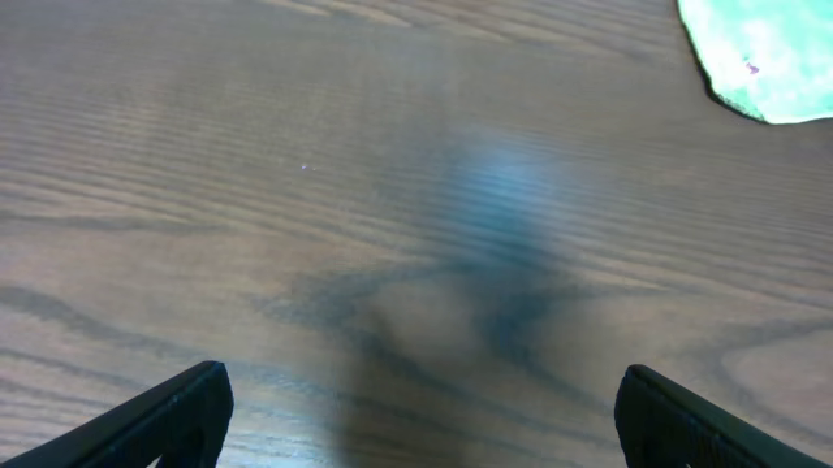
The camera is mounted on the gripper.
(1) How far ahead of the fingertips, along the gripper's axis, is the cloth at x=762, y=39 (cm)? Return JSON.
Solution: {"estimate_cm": 29.0}
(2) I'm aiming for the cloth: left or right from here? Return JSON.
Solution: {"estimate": "right"}
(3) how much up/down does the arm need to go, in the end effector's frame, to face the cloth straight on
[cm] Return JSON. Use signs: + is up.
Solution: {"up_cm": 6.5}
